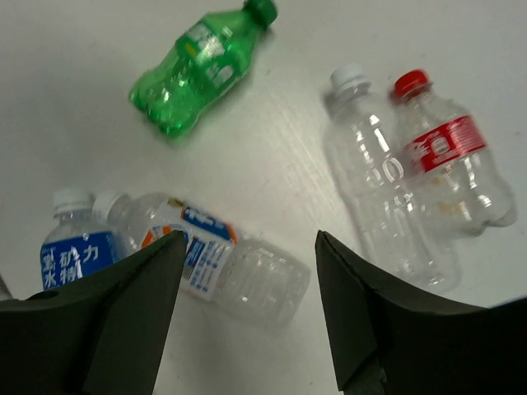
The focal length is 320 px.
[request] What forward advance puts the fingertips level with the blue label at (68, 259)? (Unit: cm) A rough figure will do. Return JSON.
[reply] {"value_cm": 5}
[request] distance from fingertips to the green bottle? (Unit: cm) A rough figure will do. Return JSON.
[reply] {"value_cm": 19}
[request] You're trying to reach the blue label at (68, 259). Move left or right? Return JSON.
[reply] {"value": "left"}
